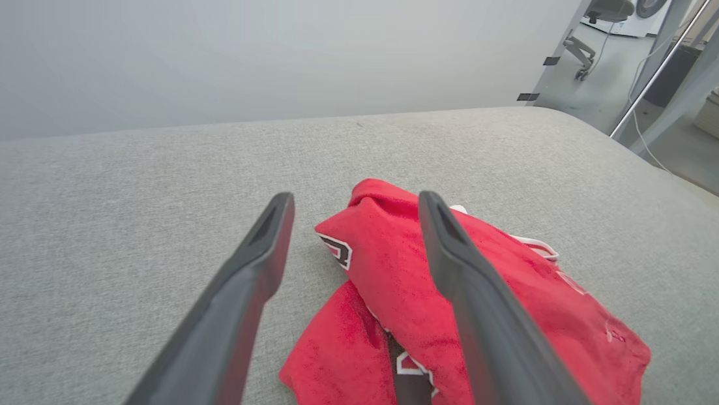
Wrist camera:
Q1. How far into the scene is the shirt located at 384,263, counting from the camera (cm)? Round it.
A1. approximately 18 cm

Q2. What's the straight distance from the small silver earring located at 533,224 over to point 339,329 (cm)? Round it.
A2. I can't answer that: there isn't a small silver earring in the photo.

